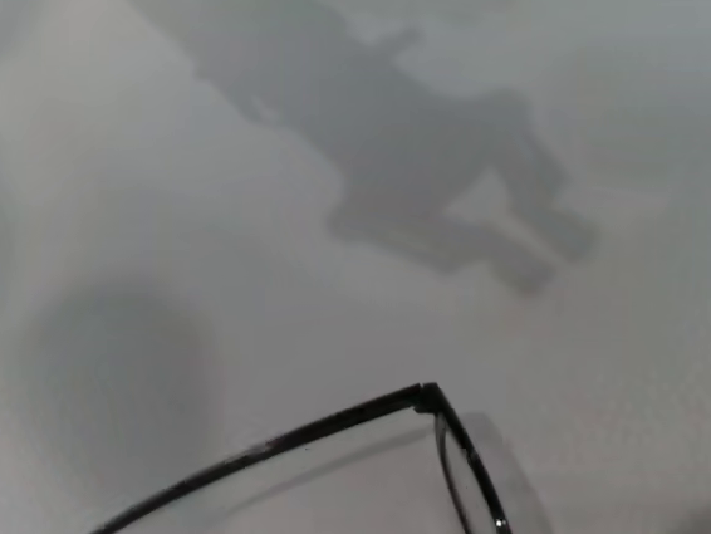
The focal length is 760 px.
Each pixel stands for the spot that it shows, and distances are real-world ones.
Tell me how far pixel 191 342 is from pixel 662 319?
0.178m

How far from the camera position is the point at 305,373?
28.6 cm

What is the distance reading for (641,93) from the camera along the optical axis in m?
0.328

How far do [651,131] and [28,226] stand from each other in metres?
0.271

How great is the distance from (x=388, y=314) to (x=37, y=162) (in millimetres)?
185

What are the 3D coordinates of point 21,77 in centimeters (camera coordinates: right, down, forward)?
(-16.7, -9.5, 38.4)

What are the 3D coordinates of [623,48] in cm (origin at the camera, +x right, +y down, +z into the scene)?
(11.9, -9.7, 34.1)

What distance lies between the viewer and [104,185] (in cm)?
34.4

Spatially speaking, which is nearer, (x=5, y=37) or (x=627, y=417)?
(x=627, y=417)

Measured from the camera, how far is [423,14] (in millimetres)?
367

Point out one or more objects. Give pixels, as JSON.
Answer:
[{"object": "glasses", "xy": [271, 444]}]

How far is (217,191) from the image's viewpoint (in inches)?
13.16

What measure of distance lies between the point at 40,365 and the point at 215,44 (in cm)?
17.5

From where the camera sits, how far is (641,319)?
0.917 ft

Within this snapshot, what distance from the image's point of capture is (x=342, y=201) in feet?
1.058

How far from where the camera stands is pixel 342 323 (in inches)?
11.59

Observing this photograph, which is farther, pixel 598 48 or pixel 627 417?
pixel 598 48
